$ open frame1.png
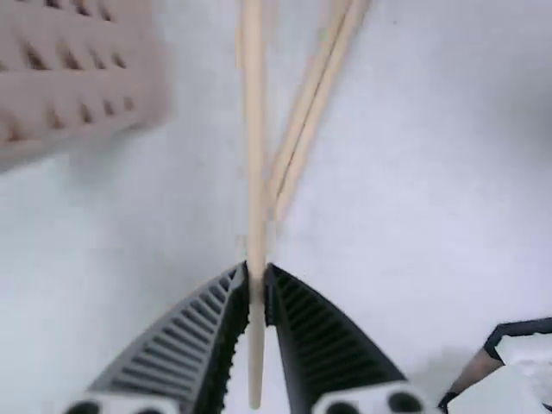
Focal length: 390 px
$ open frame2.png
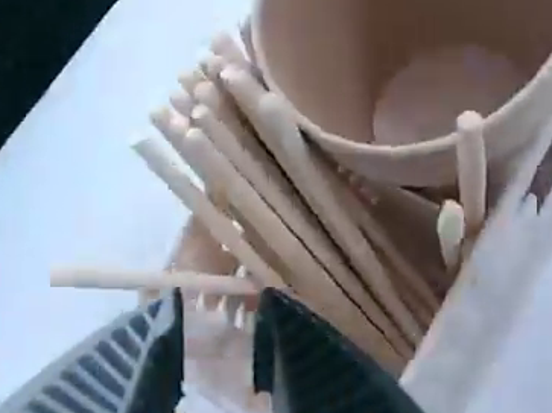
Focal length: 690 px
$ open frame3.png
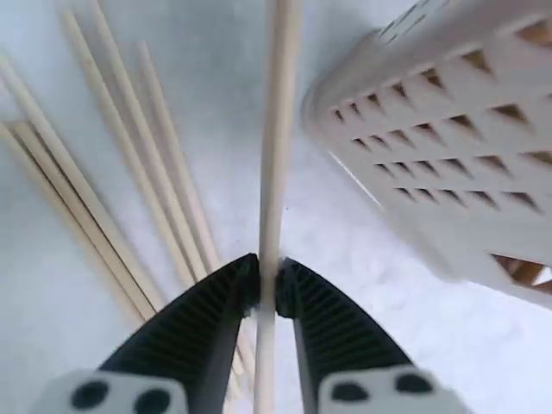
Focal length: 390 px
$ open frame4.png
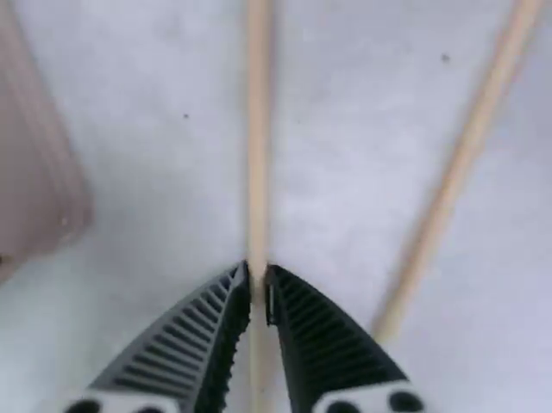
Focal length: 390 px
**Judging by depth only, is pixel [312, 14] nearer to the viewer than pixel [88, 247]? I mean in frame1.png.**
yes

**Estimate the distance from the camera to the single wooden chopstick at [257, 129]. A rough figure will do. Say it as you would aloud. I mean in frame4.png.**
ten centimetres

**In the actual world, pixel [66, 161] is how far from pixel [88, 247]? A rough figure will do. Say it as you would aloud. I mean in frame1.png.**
five centimetres

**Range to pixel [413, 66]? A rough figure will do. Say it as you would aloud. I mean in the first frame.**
sixteen centimetres

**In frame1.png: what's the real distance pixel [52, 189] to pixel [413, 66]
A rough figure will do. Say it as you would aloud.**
eighteen centimetres

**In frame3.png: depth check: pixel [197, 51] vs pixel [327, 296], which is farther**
pixel [197, 51]

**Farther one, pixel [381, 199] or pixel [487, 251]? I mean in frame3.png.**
pixel [381, 199]

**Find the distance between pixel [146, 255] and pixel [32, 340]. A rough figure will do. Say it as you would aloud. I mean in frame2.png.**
eight centimetres

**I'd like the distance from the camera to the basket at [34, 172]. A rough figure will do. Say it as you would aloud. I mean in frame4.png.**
eleven centimetres

